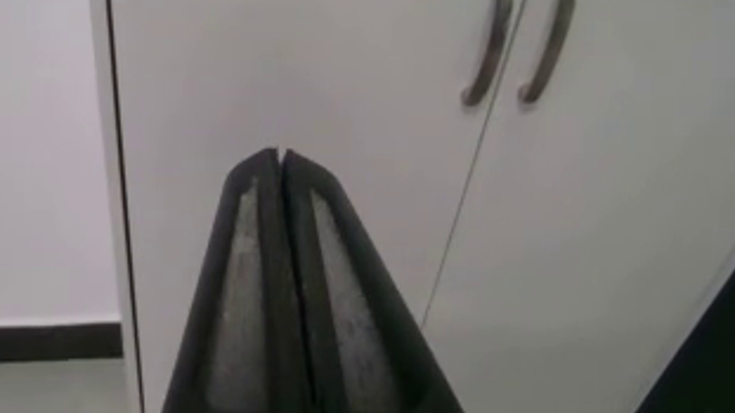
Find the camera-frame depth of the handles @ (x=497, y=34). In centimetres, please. 44.8 centimetres.
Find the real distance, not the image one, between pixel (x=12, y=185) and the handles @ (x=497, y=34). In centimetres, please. 52.8 centimetres.
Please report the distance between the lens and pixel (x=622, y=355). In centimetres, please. 70.6 centimetres.
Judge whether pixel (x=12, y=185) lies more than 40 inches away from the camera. No.
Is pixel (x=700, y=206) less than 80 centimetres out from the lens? Yes.
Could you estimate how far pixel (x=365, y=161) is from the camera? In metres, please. 0.495 metres.
